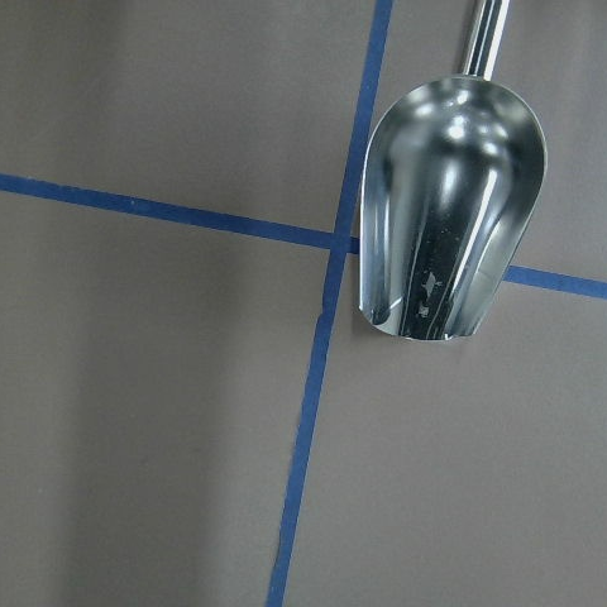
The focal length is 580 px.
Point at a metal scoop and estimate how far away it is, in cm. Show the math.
Pixel: (453, 202)
Edge pixels: (364, 156), (541, 181)
Span in the image = sqrt((541 - 364)^2 + (181 - 156)^2) = 179 px
Real span: about 9.6 cm
Depth = focal length * real span / span in the image = 580 * 9.6 / 179 = 31.1 cm
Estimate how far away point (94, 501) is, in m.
0.353
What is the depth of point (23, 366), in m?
0.350
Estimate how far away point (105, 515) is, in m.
0.353
